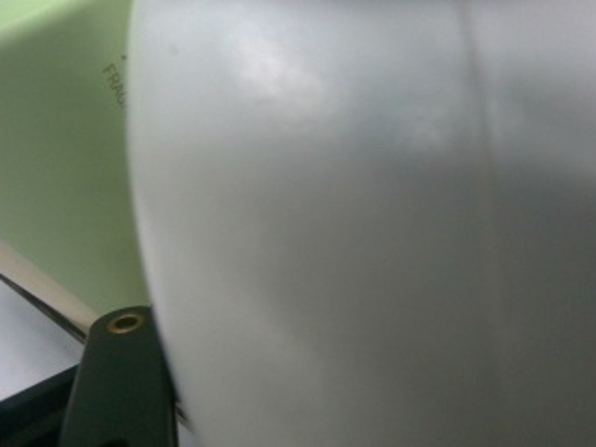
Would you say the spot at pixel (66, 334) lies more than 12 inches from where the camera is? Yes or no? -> No
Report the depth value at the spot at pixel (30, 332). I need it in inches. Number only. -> 9.1
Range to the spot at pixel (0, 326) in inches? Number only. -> 9.2
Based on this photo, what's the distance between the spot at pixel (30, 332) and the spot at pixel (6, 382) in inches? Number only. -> 1.1
